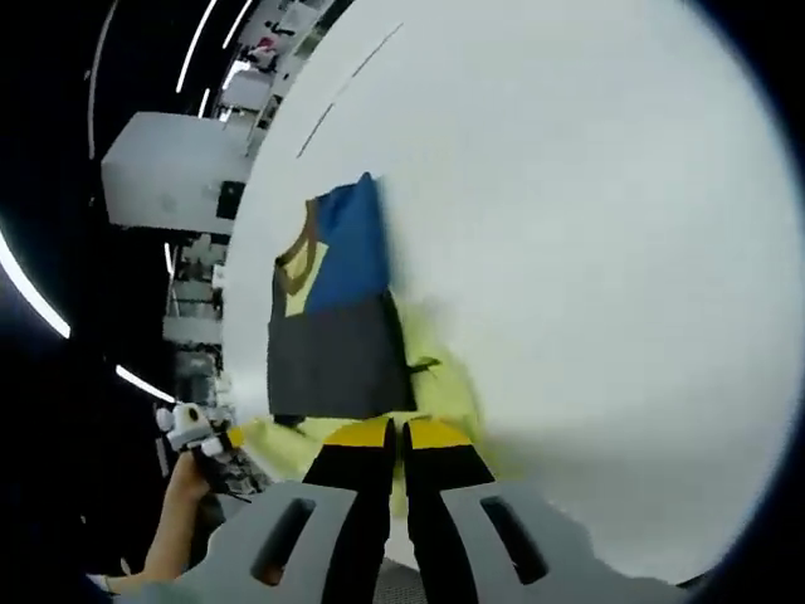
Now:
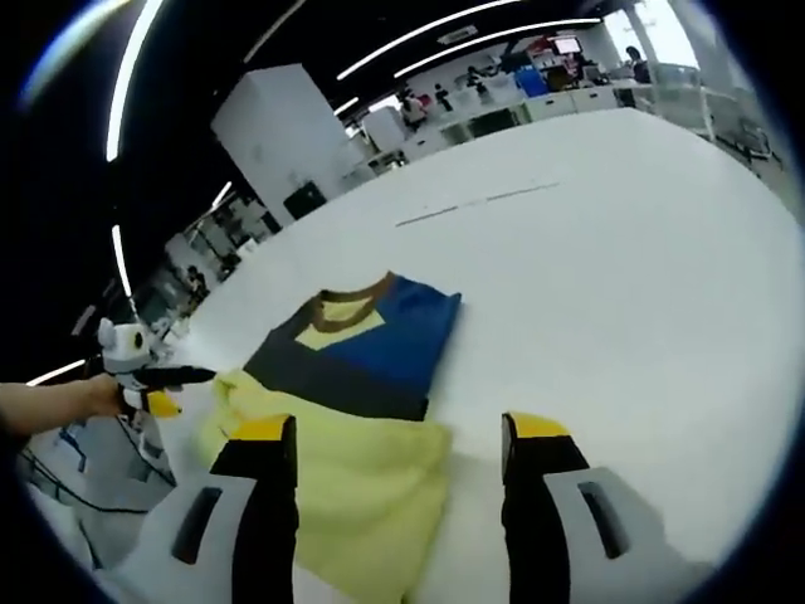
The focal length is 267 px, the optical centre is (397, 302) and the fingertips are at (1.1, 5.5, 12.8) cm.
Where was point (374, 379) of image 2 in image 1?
[347, 302]
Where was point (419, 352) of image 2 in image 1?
[363, 250]
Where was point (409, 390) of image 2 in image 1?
[374, 292]
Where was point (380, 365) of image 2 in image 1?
[345, 285]
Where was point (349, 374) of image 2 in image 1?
[332, 313]
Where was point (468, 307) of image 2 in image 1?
[382, 179]
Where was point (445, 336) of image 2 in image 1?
[377, 220]
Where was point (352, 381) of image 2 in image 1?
[336, 317]
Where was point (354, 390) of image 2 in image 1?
[341, 325]
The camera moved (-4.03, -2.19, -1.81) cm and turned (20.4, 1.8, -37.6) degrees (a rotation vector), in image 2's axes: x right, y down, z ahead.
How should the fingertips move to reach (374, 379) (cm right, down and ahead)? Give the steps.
In image 1: (347, 302)
Lens distortion: small
Without the rotation = (347, 302) rotated by (-20.4, -1.8, 37.6) degrees = (316, 358)
Shift in x = 316 - 374 = -58 px
Pixels from centre = 316 - 397 = -81 px
Depth = (focal length * move right - pixels from centre * move ahead) / shift = (267 * (-4.03) - (-81) * (-1.81)) / (-58) = (-1076.01 - 146.61) / (-58) = -1222.62 / (-58) = 21.1 cm
Right of the camera ~ -1.9 cm
Down from the camera ~ 6.3 cm
From the fingertips = (right, down, depth) - fingertips = (-1.9, 6.3, 21.1) - (1.1, 5.5, 12.8) = (-3.0, 0.8, 8.3) cm
Would the fingertips close on that exact spot? no
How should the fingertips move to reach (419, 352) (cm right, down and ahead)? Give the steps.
In image 1: (363, 250)
Lens distortion: small
Without the rotation = (363, 250) rotated by (-20.4, -1.8, 37.6) degrees = (364, 327)
Shift in x = 364 - 419 = -55 px
Pixels from centre = 364 - 397 = -33 px
Depth = (focal length * move right - pixels from centre * move ahead) / shift = (267 * (-4.03) - (-33) * (-1.81)) / (-55) = (-1076.01 - 59.73) / (-55) = -1135.74 / (-55) = 20.6 cm
Right of the camera = (x - centre x) * depth / focal length = (419 - 397) * 20.6 / 267 = 1.7 cm
Down from the camera = (y - centre y) * depth / focal length = (352 - 302) * 20.6 / 267 = 3.9 cm
From the fingertips = (right, down, depth) - fingertips = (1.7, 3.9, 20.6) - (1.1, 5.5, 12.8) = (0.6, -1.6, 7.8) cm
Would the fingertips close on that exact spot? no
